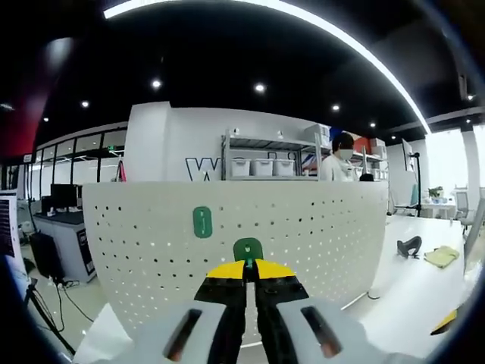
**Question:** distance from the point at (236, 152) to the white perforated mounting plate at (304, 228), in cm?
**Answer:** Approx. 254.6 cm

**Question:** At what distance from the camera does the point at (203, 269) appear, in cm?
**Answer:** Approx. 21.0 cm

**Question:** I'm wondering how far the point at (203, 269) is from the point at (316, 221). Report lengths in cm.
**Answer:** Approx. 20.3 cm

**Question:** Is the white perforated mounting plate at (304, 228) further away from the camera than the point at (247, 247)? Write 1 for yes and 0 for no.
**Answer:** 1

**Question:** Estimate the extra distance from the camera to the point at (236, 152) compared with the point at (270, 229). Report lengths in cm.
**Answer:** Approx. 246.4 cm

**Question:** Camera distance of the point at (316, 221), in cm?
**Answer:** Approx. 25.9 cm

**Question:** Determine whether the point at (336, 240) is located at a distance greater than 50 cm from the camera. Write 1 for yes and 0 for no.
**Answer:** 0

